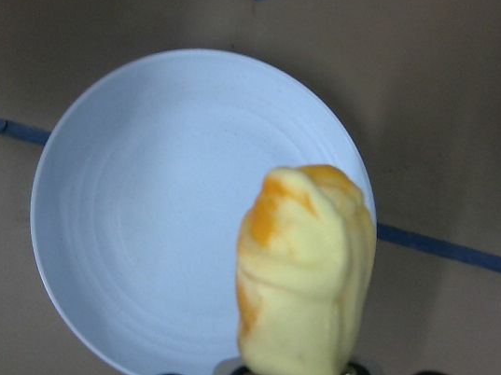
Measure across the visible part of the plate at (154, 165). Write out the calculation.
True span ≈ 19.6 cm
Edges: (66, 321), (298, 82)
Apparent span = √((298 − 66)² + (321 − 82)²) = 333 px
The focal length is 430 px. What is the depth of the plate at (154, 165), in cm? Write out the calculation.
Distance from the camera = focal length × true span / apparent span = 430 × 19.6 / 333 = 25.3 cm
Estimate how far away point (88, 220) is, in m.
0.271
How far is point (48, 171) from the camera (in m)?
0.252
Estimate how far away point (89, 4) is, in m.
0.265
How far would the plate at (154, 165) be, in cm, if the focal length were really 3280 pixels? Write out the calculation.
Distance from the camera = focal length × true span / apparent span = 3280 × 19.6 / 333 = 193.1 cm
